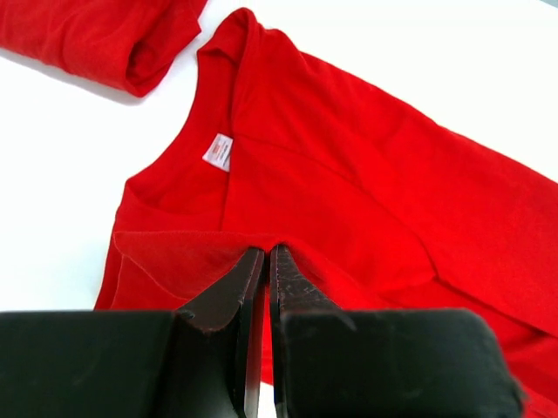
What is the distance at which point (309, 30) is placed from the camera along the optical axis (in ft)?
0.99

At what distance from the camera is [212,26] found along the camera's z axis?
30.0 cm

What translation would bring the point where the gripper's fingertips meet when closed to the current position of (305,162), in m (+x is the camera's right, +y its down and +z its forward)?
(0.026, -0.060, 0.138)

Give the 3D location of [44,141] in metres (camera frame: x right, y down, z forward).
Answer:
(-0.201, -0.061, 0.286)

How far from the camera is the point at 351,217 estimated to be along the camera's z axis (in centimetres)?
28.4

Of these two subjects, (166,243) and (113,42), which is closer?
(166,243)

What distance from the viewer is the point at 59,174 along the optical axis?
284 mm

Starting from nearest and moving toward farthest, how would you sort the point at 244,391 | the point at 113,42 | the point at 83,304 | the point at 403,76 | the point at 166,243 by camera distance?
the point at 244,391 → the point at 166,243 → the point at 113,42 → the point at 83,304 → the point at 403,76

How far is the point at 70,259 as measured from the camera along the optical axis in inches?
10.96

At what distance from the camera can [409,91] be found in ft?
0.99

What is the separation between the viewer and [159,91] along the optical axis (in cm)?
29.4

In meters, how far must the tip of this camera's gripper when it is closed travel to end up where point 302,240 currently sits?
0.12

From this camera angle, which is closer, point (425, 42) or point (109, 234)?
point (109, 234)

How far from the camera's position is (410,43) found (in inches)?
12.07

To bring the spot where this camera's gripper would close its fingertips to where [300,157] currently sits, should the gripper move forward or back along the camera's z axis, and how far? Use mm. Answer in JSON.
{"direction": "forward", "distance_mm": 138}

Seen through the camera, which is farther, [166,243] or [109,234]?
[109,234]

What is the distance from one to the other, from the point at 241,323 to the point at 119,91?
28.7 cm

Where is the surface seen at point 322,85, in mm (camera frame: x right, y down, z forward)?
(35, -110, 291)

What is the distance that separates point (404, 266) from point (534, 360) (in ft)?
0.45

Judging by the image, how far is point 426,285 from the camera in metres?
0.28

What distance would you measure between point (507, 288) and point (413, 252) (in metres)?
0.09

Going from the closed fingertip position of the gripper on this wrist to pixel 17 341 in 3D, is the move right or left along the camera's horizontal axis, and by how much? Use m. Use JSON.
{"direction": "left", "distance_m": 0.019}

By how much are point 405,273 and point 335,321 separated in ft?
0.89

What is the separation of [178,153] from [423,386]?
11.17 inches

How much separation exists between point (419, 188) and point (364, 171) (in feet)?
0.17

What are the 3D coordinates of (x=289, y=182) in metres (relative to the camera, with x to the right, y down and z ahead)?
(0.007, -0.026, 0.285)

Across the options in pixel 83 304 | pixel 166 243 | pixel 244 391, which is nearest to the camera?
pixel 244 391
